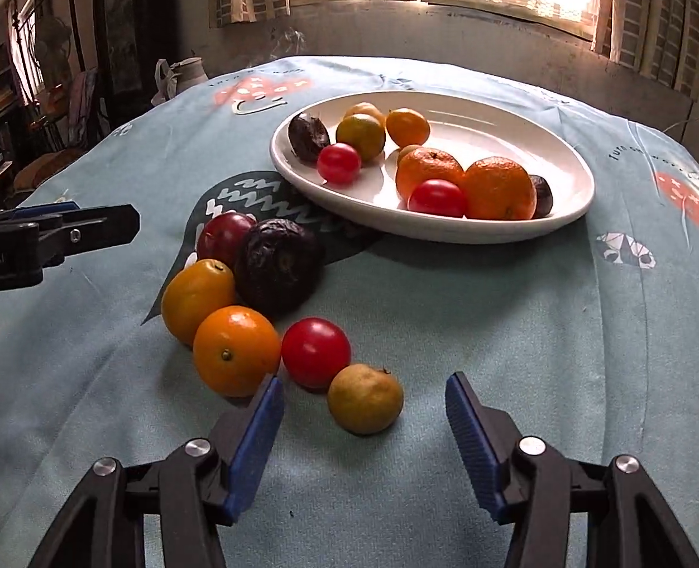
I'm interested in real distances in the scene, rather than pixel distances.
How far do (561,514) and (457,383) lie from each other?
0.061 m

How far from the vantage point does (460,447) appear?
0.095 m

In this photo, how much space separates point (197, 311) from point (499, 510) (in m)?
0.133

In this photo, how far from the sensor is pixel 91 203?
262 mm

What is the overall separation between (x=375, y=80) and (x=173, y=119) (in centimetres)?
27.4

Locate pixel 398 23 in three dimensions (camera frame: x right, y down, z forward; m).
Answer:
(0.142, -0.831, 0.854)

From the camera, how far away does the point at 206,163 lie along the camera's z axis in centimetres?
28.3

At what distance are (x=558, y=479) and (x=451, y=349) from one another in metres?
0.091

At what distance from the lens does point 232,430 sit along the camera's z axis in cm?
8.4

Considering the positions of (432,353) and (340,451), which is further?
(432,353)

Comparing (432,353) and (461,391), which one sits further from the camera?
(432,353)

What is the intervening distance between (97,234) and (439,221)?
156 millimetres

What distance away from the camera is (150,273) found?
0.194 meters

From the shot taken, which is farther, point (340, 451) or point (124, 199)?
point (124, 199)

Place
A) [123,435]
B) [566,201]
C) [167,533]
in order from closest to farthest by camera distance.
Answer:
1. [167,533]
2. [123,435]
3. [566,201]

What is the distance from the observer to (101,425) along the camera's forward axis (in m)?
0.125

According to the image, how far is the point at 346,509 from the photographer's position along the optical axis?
0.340 feet

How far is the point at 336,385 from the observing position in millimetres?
124

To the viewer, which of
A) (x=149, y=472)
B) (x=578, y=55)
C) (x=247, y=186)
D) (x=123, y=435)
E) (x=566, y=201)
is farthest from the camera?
(x=578, y=55)

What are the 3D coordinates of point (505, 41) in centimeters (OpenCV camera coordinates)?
(45.0, -72.9, 75.4)

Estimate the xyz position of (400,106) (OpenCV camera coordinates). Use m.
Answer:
(0.051, -0.185, 0.322)

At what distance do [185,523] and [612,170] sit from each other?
0.382 metres

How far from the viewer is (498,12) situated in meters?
0.691
